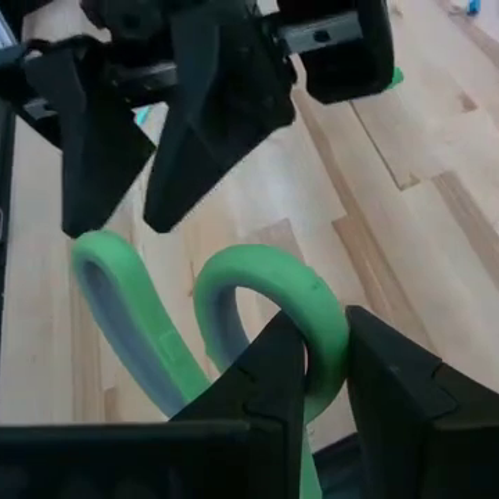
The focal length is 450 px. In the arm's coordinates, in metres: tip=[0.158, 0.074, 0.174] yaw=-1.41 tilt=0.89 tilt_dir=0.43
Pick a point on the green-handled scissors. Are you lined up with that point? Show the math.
Green-handled scissors: pixel (251, 265)
Spot straight below the gripper: (333, 322)
Offset right in the picture ≈ -0.010 m
Offset up in the picture ≈ 0.006 m
Picture right, in the arm's axes = (cos(yaw), sin(yaw)) = (cos(-1.41), sin(-1.41)) = (0.160, -0.987)
Picture up, in the arm's axes = (-sin(yaw), cos(yaw)) = (0.987, 0.160)
Move = offset right × picture right + offset up × picture up = -0.010 × (0.160, -0.987) + 0.006 × (0.987, 0.160) = (0.004, 0.011) m
New position = tip + move = (0.158, 0.074) + (0.004, 0.011) = (0.162, 0.085) m
Length of the move = √(0.004² + 0.011²) = 0.012 m
Lined up (within 0.02 m)? 0.012 < 0.02, so yes
